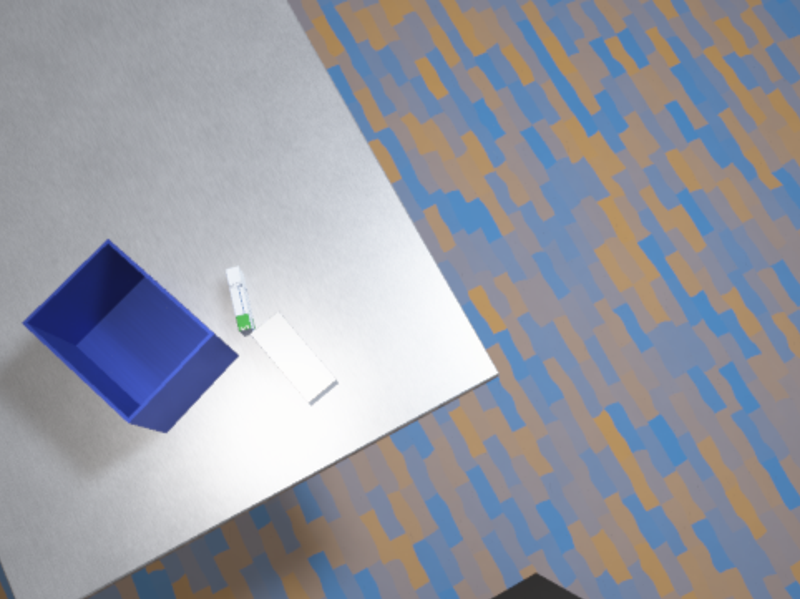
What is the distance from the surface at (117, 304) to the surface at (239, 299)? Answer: around 0.140 m
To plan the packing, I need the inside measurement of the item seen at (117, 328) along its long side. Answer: around 0.134 m
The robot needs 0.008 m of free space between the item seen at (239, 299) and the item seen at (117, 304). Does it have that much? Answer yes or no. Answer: yes
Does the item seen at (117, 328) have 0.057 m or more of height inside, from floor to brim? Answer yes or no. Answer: yes
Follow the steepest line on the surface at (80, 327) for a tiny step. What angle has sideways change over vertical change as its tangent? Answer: around 1 degree
